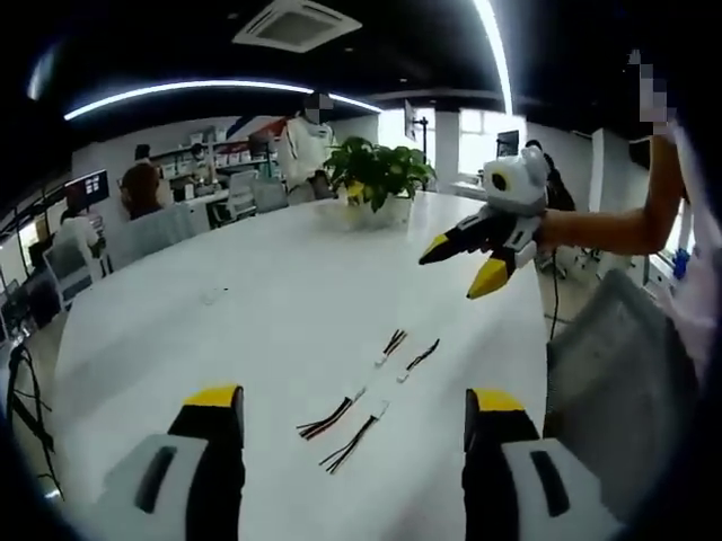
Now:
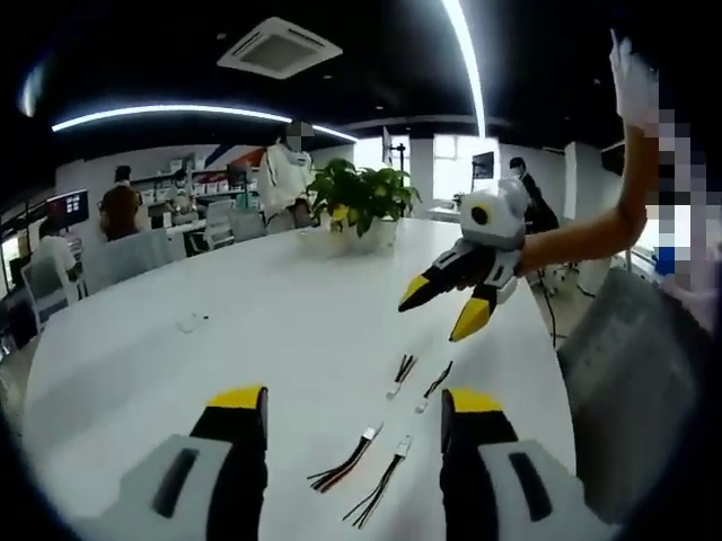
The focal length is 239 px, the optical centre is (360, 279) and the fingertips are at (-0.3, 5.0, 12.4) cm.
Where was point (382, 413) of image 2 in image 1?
[367, 379]
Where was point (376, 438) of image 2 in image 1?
[358, 400]
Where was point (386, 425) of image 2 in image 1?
[368, 390]
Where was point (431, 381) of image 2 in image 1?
[415, 355]
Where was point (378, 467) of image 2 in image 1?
[355, 424]
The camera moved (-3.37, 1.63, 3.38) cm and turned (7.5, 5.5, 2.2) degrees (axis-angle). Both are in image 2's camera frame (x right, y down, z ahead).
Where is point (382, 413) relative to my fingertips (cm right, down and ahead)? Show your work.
Same point in image 1: (367, 379)
Lens distortion: large, but it has little effect on this depth
Corrected for the turn = (367, 379) rotated by (-7.5, -5.5, -2.2) degrees = (348, 418)
Parallax in x = 348 - 382 = -34 px
Pixels from centre = 348 - 360 = -12 px
Depth = (focal length * move right - pixels from centre * move ahead) / parallax = (239 * (-3.37) - (-12) * 3.38) / (-34) = (-805.43 - (-40.56)) / (-34) = -764.87 / (-34) = 22.5 cm
Right of the camera ~ 2.4 cm
Down from the camera ~ 14.3 cm
Offset = (right, down, depth) - fingertips = (2.4, 14.3, 22.5) - (-0.3, 5.0, 12.4) = (2.7, 9.3, 10.1) cm
Between the fingers? no
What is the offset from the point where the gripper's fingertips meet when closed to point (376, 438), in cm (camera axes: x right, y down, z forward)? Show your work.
Same point in image 1: (358, 400)
Lens distortion: too large to triangulate
Estimated depth ~ 18.7 cm
Right of the camera ~ 1.5 cm
Down from the camera ~ 14.9 cm
Offset = (right, down, depth) - fingertips = (1.5, 14.9, 18.7) - (-0.3, 5.0, 12.4) = (1.8, 9.9, 6.3) cm
Between the fingers? no
